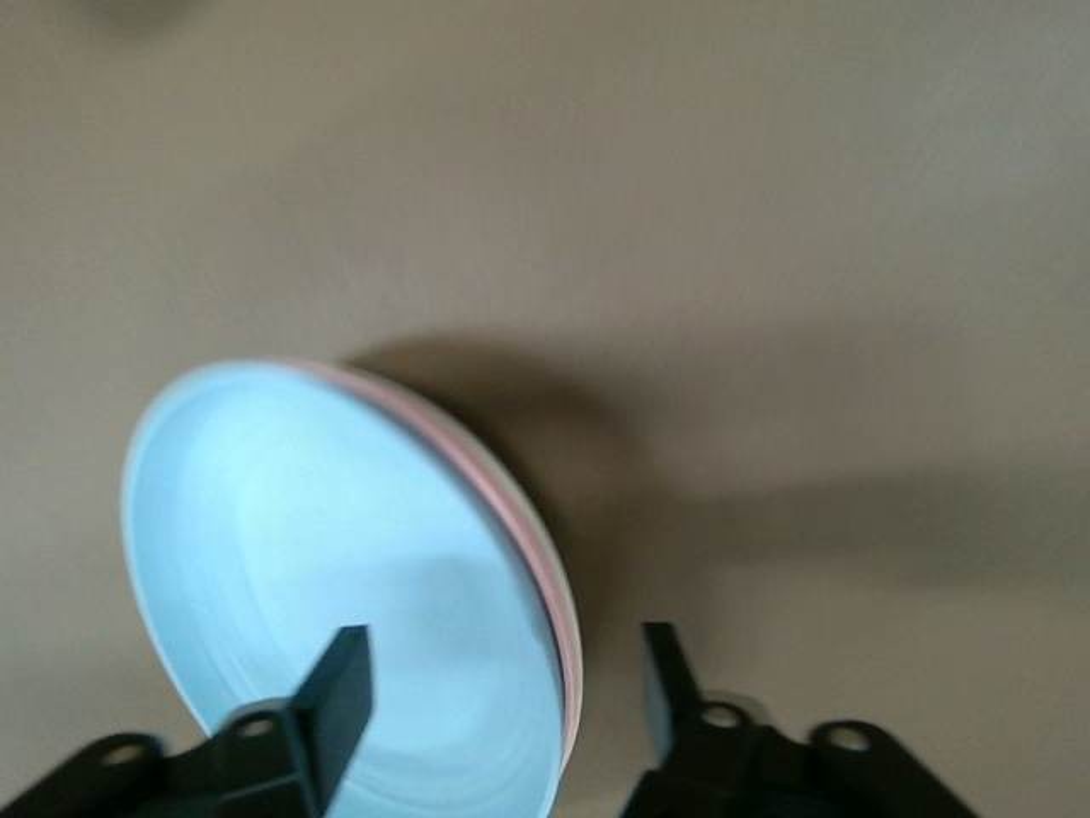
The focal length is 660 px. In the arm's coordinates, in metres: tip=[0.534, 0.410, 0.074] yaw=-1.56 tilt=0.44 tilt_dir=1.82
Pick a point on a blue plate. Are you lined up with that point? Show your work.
Blue plate: pixel (322, 563)
Spot straight below the gripper: (543, 609)
Gap right in the image ~ -0.093 m
Gap up in the image ~ -0.010 m, after correcting for the viewing angle (in raw pixels, the point is above the landing spot)
Image right, in the arm's axes = (cos(yaw), sin(yaw)) = (cos(-1.56), sin(-1.56)) = (0.011, -1.000)
Image up, in the arm's axes = (-sin(yaw), cos(yaw)) = (1.000, 0.011)
Move = gap right * image right + gap up * image up = -0.093 * (0.011, -1.000) + (-0.010) * (1.000, 0.011) = (-0.011, 0.093) m
Target = tip + move = (0.534, 0.410) + (-0.011, 0.093) = (0.523, 0.503) m
Distance to move = sqrt((-0.011)**2 + 0.093**2) = 0.094 m
Lined up (within 0.02 m)? 0.094 >= 0.02, so no
